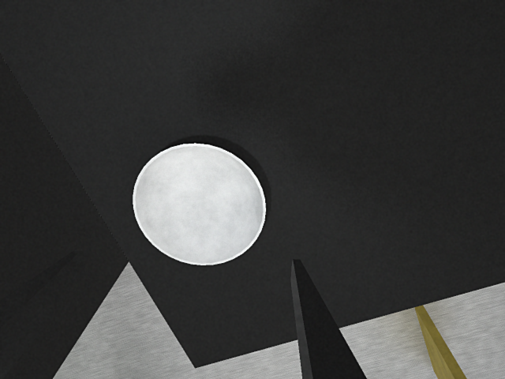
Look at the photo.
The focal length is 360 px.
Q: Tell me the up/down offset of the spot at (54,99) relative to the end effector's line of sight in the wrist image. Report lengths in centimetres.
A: 1.7 centimeters up.
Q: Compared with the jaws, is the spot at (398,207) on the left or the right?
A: Right.
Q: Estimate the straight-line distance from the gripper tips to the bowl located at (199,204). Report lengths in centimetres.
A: 36.7 centimeters.
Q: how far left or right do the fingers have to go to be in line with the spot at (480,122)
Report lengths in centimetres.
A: 28.3 centimeters right.
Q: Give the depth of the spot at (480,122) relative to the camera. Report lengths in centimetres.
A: 42.3 centimeters.
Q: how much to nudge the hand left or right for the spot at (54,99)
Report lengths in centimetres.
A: 23.0 centimeters left.
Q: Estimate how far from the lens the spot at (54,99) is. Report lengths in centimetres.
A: 43.4 centimeters.
